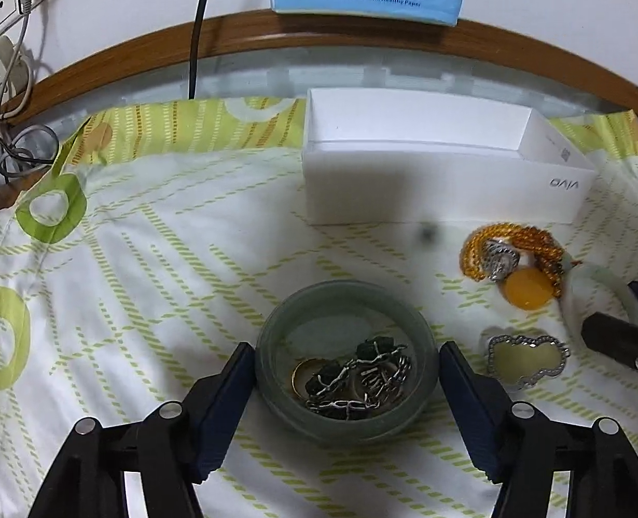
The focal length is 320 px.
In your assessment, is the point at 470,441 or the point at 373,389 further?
the point at 373,389

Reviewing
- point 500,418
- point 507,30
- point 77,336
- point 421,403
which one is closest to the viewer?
point 500,418

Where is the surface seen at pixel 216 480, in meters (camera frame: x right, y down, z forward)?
(-0.040, 0.082, 0.093)

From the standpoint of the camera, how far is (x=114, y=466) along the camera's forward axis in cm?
5.9

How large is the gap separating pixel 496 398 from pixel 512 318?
2.88 inches

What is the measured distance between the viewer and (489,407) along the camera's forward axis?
7.0cm

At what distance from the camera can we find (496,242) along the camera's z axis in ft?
0.492

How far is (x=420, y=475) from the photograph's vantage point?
0.301 ft

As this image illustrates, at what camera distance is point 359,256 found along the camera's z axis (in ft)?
0.522

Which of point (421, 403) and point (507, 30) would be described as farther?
point (507, 30)

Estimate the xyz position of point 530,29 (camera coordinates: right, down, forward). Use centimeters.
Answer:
(22.0, -25.4, 22.1)

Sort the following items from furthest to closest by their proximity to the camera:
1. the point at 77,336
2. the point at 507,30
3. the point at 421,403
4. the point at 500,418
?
the point at 507,30 > the point at 77,336 > the point at 421,403 > the point at 500,418

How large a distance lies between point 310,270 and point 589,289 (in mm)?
163

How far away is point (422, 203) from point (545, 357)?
0.100 meters

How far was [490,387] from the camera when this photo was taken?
79mm

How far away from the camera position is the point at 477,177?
0.147m

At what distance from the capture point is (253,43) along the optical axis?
0.233 metres

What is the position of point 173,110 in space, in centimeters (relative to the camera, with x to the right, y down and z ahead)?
(-13.2, -13.2, 24.2)

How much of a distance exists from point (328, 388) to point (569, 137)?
352 millimetres

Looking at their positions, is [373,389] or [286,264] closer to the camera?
[373,389]

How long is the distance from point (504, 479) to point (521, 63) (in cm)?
33.9

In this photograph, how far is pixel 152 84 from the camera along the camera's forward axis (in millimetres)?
286

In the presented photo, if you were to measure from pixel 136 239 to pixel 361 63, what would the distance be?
0.261 metres
